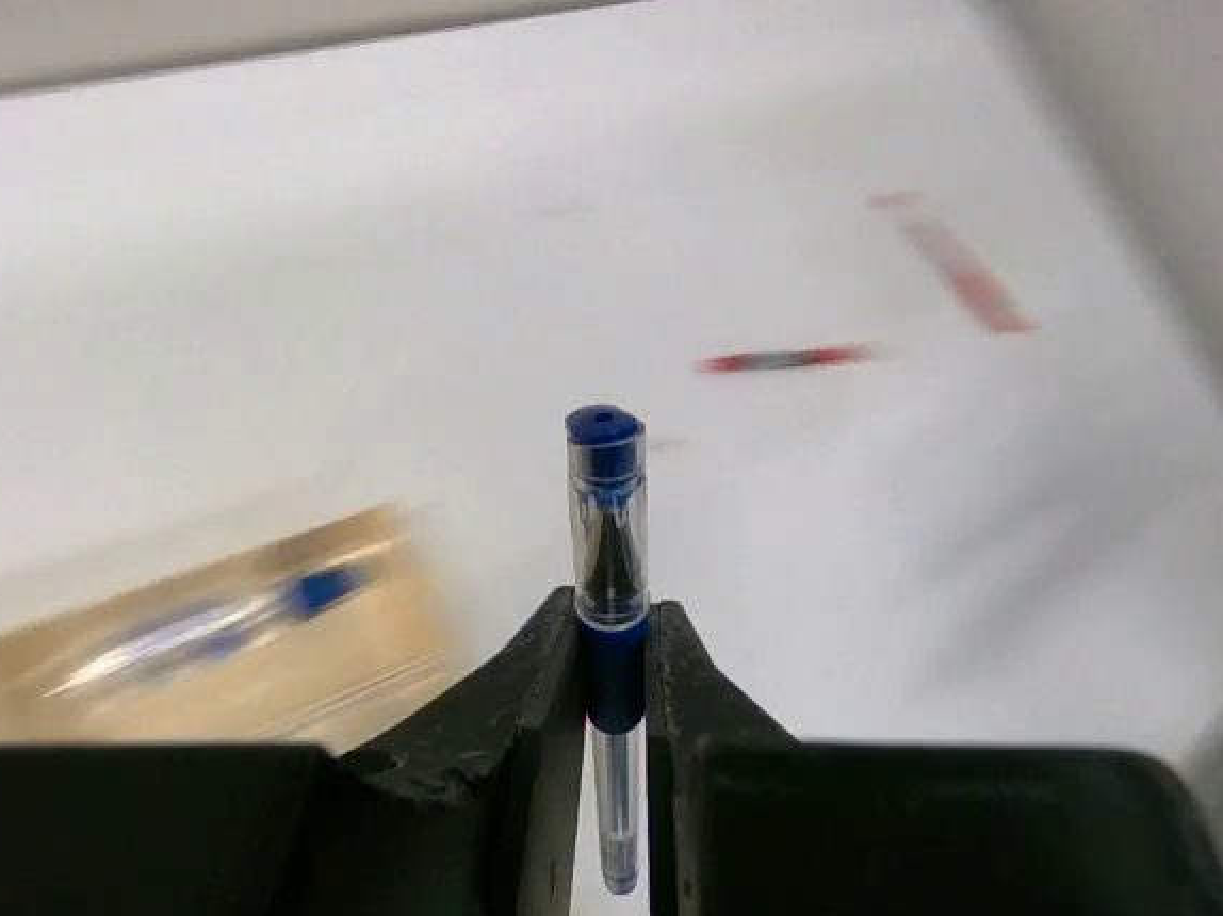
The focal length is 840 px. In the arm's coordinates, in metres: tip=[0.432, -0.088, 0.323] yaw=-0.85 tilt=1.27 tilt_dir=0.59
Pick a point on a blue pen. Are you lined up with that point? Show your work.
Blue pen: at (604, 435)
Going straight down, the gripper lands at: (405, 754)
Offset right in the image ~ -0.019 m, ignoring height (the point only appears right of the landing spot because of the viewpoint)
Offset up in the image ~ 0.010 m
Image right, in the arm's axes = (cos(yaw), sin(yaw)) = (cos(-0.85), sin(-0.85)) = (0.660, -0.751)
Image up, in the arm's axes = (-sin(yaw), cos(yaw)) = (0.751, 0.660)
Move = offset right * image right + offset up * image up = -0.019 * (0.660, -0.751) + 0.010 * (0.751, 0.660) = (-0.005, 0.021) m
Target = tip + move = (0.432, -0.088) + (-0.005, 0.021) = (0.427, -0.067) m
Length of the move = sqrt((-0.005)**2 + 0.021**2) = 0.022 m
Lined up (within 0.02 m)? 0.022 >= 0.02, so no
